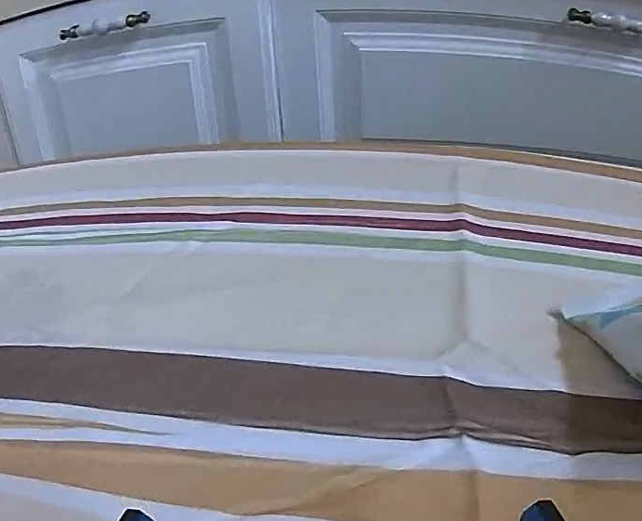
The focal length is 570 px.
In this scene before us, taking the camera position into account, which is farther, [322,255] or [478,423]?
[322,255]

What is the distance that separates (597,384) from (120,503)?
0.572 feet

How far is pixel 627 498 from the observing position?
0.488ft

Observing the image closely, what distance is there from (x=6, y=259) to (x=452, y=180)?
0.894ft

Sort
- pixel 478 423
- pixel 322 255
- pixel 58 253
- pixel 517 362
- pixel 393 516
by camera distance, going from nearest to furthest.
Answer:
pixel 393 516 < pixel 478 423 < pixel 517 362 < pixel 322 255 < pixel 58 253

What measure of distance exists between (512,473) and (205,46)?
608 mm

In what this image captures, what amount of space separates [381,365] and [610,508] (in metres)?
0.097

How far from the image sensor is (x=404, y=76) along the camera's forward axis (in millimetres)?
647

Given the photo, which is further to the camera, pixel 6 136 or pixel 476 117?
pixel 6 136

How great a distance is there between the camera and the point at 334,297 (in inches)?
9.65

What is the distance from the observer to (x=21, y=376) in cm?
21.3

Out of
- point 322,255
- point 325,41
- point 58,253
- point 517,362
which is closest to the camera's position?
point 517,362

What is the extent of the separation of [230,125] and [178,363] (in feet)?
1.730

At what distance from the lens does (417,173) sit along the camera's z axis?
1.171 feet

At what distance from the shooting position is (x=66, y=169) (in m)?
0.416

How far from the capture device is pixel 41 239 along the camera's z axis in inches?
12.50

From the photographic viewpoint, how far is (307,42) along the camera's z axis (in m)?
0.635

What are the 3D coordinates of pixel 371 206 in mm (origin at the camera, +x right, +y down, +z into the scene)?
(28, -31, 319)

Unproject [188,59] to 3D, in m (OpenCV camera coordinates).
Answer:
(-0.158, -0.247, 0.648)

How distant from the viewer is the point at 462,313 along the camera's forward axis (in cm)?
23.2

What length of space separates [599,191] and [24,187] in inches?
16.09

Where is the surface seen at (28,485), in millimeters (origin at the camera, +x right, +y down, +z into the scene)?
(-101, 72, 165)

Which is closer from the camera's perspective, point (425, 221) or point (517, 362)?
point (517, 362)
